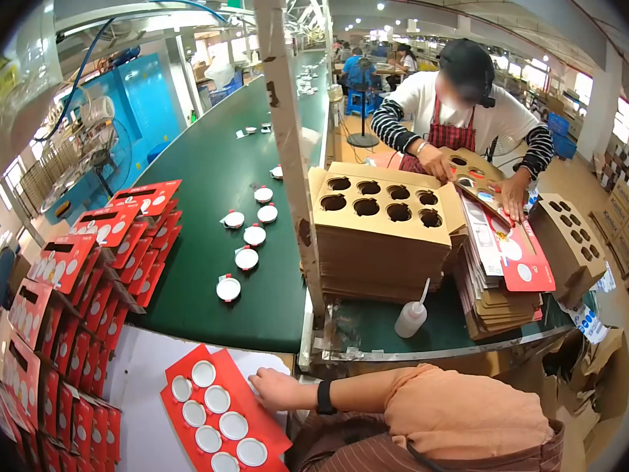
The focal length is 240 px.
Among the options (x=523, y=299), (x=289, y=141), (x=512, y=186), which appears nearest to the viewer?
(x=289, y=141)

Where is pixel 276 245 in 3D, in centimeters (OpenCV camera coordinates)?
(-13.0, 3.3, 80.9)

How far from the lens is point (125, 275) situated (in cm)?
55.1

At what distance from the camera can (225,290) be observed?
2.172 ft

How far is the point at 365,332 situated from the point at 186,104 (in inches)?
165.44

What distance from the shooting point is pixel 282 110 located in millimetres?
253

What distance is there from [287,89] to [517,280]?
581 mm

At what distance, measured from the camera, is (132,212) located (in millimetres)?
568

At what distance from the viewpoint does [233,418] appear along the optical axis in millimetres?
417

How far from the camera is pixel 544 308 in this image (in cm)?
50.0

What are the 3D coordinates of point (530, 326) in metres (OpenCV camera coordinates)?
(0.676, 0.279, 0.489)

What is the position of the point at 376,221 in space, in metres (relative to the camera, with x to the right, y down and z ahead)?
(0.132, -0.031, 0.502)

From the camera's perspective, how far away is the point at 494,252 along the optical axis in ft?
1.501

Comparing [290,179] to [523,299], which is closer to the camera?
[290,179]

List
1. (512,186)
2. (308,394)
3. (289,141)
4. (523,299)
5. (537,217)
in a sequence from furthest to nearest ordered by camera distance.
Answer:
1. (537,217)
2. (512,186)
3. (523,299)
4. (308,394)
5. (289,141)

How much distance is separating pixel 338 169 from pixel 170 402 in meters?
0.800

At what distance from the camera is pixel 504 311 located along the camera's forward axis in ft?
1.396

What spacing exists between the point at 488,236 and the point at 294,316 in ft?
1.803

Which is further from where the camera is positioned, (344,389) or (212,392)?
(212,392)

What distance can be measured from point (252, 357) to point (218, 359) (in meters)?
0.089

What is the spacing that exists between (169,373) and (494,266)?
34.50 inches

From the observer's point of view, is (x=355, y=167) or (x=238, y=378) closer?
(x=238, y=378)

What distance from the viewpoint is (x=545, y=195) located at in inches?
24.82
